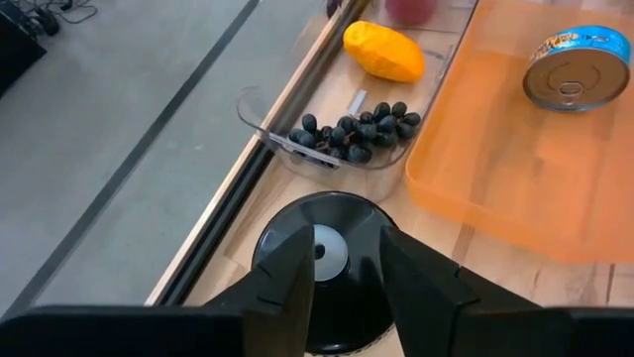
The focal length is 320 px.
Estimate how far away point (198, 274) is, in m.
0.352
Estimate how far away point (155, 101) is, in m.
1.710
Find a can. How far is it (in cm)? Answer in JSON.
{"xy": [578, 73], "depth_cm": 31.4}
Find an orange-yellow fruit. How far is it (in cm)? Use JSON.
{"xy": [388, 55], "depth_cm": 37.7}
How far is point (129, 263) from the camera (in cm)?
133.2
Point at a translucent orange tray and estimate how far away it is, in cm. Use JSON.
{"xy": [520, 169], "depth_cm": 34.0}
